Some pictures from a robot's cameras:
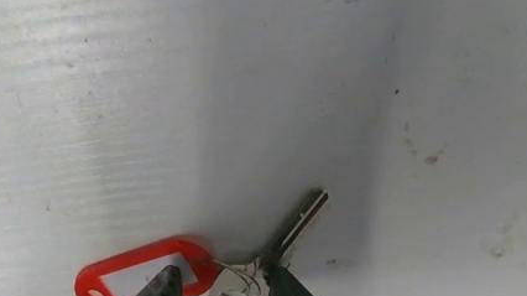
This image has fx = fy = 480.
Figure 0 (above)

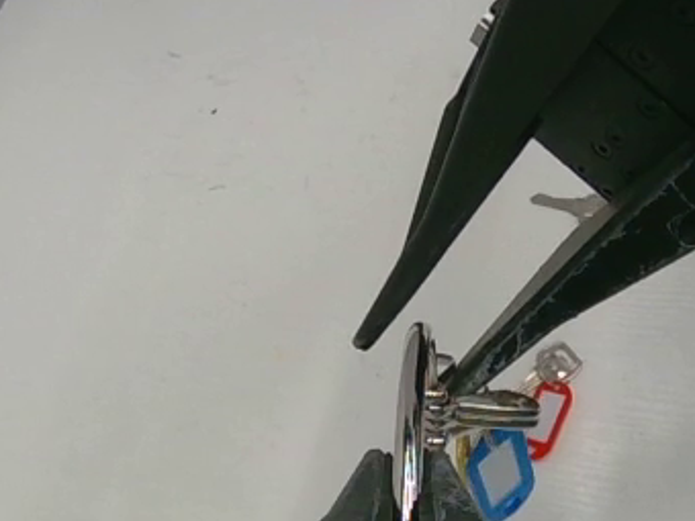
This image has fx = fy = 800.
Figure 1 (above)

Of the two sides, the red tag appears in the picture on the right.
